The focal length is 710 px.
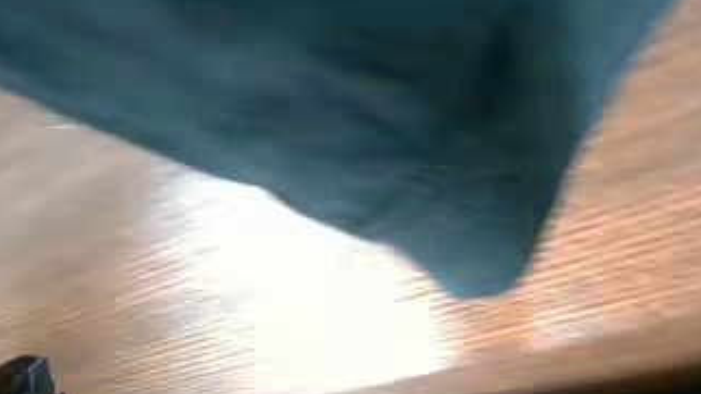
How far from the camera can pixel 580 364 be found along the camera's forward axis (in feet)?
0.545

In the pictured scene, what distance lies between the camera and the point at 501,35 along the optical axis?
4.20 inches

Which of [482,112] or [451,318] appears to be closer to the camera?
[482,112]

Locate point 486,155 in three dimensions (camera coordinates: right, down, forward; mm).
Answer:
(24, -7, 123)

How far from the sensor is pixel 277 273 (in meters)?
0.164

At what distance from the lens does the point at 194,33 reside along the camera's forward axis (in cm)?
11.7

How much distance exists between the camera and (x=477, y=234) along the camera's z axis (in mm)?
138

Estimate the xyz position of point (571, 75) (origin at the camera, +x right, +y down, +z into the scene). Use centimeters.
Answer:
(3.5, -1.9, 11.0)

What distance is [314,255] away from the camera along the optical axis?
6.15 inches

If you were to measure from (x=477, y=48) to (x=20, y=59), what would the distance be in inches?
3.28

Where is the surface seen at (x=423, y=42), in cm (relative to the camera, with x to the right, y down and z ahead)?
(1.2, -2.4, 10.9)

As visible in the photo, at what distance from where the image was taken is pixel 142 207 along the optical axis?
6.18 inches

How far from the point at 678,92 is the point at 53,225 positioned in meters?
0.136

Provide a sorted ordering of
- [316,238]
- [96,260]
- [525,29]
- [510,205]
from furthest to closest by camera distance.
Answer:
1. [96,260]
2. [316,238]
3. [510,205]
4. [525,29]

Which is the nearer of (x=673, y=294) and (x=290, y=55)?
(x=290, y=55)

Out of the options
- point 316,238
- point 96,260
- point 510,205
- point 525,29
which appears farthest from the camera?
point 96,260

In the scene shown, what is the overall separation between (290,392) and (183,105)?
0.333ft

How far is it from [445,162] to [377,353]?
2.78 inches

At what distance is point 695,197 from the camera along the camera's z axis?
0.404 feet

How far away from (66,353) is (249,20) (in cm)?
13.9

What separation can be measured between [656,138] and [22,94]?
11.7 cm

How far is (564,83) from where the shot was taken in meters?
0.111
